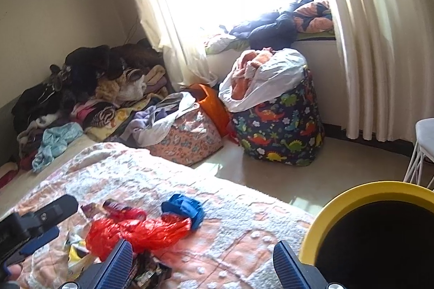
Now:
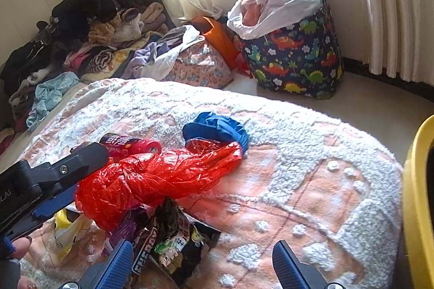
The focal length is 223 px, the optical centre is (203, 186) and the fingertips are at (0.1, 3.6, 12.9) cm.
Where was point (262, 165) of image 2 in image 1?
[209, 233]
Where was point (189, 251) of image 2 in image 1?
[153, 277]
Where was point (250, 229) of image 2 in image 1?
[193, 271]
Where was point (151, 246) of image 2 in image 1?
[133, 276]
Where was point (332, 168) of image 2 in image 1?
[254, 236]
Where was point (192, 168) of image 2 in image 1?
[161, 233]
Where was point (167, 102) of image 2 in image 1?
[154, 179]
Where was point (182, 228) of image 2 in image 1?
[152, 266]
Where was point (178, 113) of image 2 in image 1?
[160, 190]
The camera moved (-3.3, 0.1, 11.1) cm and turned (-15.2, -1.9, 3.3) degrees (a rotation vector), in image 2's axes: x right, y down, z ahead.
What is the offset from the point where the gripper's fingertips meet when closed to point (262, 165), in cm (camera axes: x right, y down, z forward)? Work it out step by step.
In image 1: (209, 233)
Lens distortion: small
Corrected for the turn = (209, 233) rotated by (15.2, 1.9, -3.3) degrees = (217, 173)
Parallax in x = 217 − 262 = -45 px
Pixels from centre = 217 − 203 = 14 px
Depth = (focal length × move right − pixels from centre × move ahead) / parallax = (223 × (-3.3) − 14 × 11.1) / (-45) = (-735.9 − 155.4) / (-45) = -891.3 / (-45) = 19.8 cm
Right of the camera ≈ 5.4 cm
Down from the camera ≈ -1.9 cm
Offset = (right, down, depth) − fingertips = (5.4, -1.9, 19.8) − (0.1, 3.6, 12.9) = (5.3, -5.5, 6.9) cm
Is that point where the fingertips would close? no
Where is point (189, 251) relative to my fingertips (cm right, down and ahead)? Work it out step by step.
In image 1: (153, 277)
Lens distortion: too large to triangulate
Depth by eye ≈ 13.5 cm
Right of the camera ≈ -0.9 cm
Down from the camera ≈ 4.1 cm
Offset = (right, down, depth) − fingertips = (-0.9, 4.1, 13.5) − (0.1, 3.6, 12.9) = (-1.0, 0.5, 0.6) cm
Is that point where the fingertips would close? yes
